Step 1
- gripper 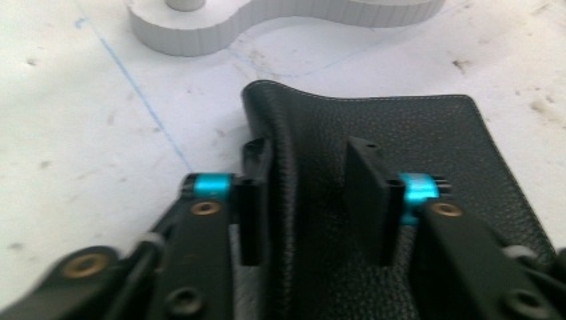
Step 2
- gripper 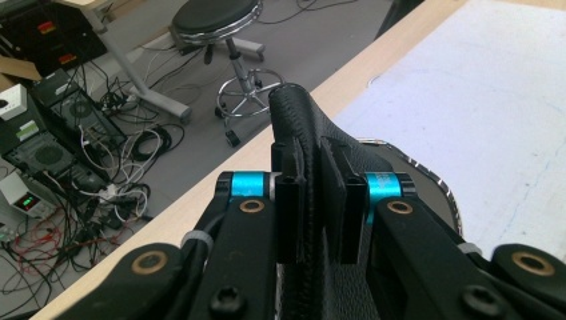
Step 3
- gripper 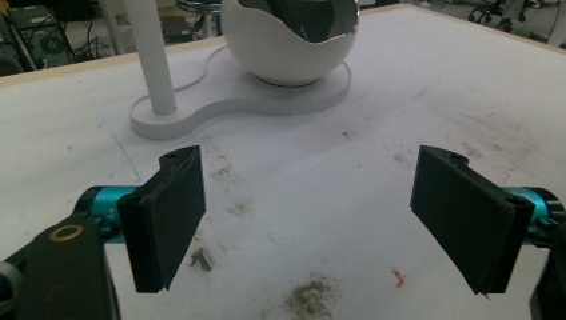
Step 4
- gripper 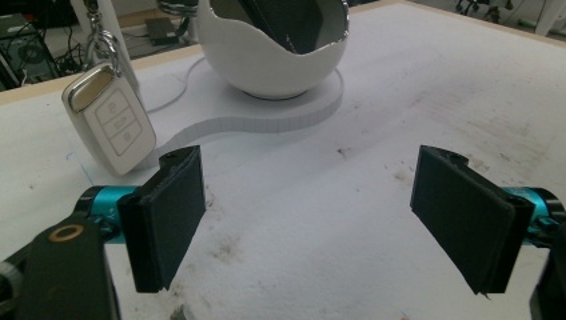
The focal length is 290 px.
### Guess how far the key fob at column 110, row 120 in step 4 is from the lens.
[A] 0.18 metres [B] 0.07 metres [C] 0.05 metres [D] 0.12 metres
A

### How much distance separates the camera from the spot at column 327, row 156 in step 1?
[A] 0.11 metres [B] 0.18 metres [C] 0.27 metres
A

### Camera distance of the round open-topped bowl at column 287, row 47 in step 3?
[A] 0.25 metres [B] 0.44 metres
A

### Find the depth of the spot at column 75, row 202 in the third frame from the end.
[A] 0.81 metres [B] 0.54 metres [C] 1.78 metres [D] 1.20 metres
D

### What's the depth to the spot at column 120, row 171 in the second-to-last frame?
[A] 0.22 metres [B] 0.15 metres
A

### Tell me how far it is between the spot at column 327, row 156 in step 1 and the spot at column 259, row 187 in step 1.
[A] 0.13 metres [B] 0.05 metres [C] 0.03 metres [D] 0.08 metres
B

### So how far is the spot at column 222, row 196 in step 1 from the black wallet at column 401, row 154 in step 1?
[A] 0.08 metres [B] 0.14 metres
A

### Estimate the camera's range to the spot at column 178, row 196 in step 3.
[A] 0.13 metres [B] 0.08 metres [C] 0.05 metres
B

